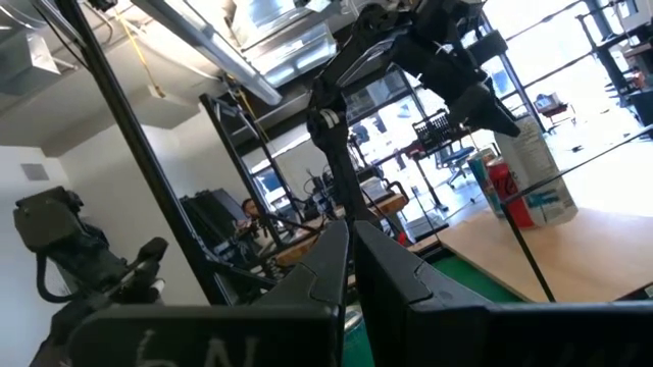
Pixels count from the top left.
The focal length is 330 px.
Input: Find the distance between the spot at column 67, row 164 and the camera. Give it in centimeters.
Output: roughly 353.9 cm
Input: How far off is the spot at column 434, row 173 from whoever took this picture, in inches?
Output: roughly 156.1 in
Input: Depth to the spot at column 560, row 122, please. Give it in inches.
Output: roughly 145.3 in
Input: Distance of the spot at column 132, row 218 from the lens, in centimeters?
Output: roughly 350.4 cm
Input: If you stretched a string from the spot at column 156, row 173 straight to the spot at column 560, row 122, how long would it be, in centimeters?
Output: roughly 425.3 cm
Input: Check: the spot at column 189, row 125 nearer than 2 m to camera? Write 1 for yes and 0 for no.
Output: 0
